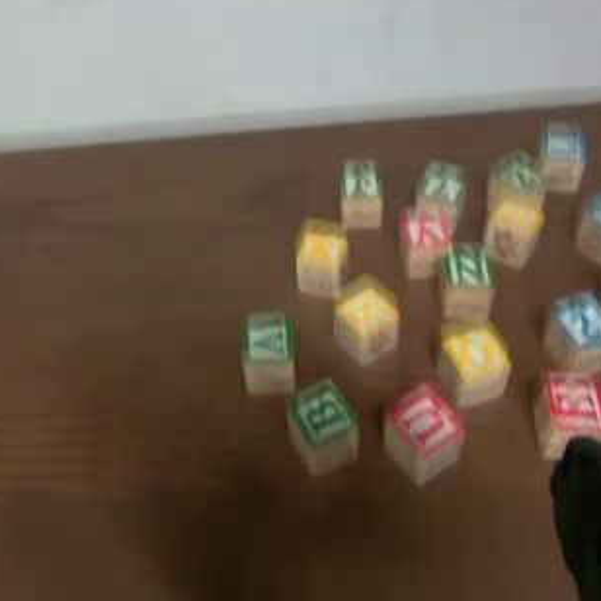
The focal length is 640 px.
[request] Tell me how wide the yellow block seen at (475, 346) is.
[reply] 32 millimetres.
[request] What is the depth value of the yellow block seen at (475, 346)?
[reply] 365 millimetres.
